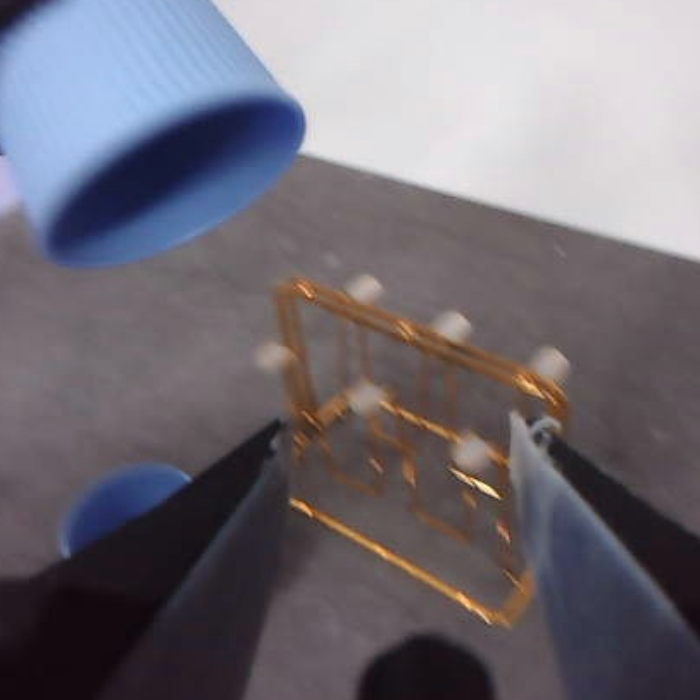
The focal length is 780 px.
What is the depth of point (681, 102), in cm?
77.4
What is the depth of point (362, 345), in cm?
71.6
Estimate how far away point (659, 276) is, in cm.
82.9
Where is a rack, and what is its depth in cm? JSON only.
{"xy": [419, 449], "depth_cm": 65.1}
